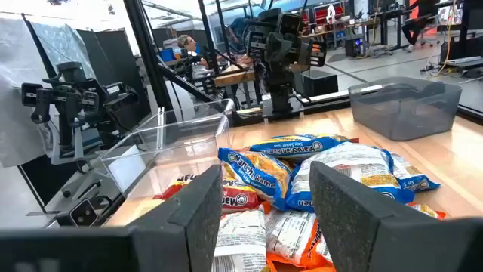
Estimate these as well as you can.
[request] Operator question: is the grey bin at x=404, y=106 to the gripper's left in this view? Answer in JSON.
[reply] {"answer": false}
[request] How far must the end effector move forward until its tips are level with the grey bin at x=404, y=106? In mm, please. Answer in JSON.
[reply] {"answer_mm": 339}
